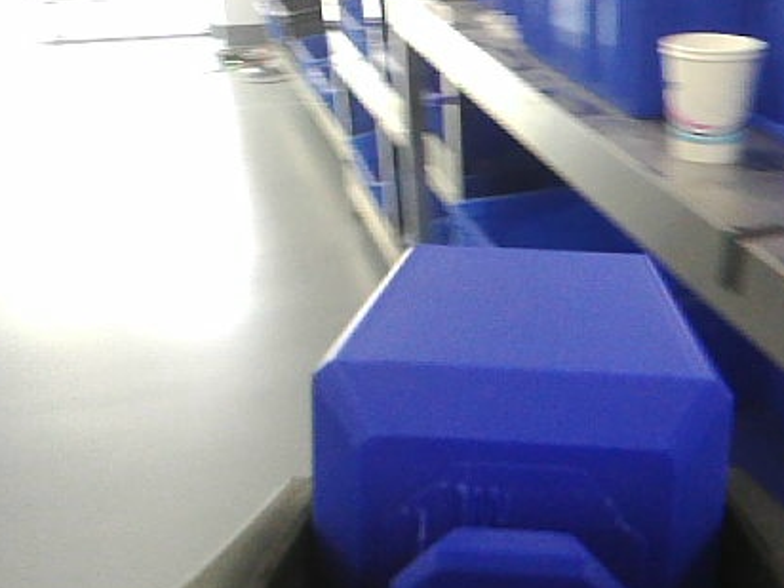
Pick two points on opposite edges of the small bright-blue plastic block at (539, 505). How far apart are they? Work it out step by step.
True span ≈ 4.8 cm
Endpoints: (313, 496), (722, 514)
Span in pixels = √((722 - 313)² + (514 - 496)²) = 409 px
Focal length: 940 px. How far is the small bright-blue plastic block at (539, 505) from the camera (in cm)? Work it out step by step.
Distance = focal length · true span / span in pixels = 940 · 4.8 / 409 = 11.0 cm
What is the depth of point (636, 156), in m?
0.763
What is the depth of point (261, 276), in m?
2.695
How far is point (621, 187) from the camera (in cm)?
75.8
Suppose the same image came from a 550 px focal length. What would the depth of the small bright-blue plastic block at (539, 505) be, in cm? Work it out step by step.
Distance = focal length · true span / span in pixels = 550 · 4.8 / 409 = 6.5 cm
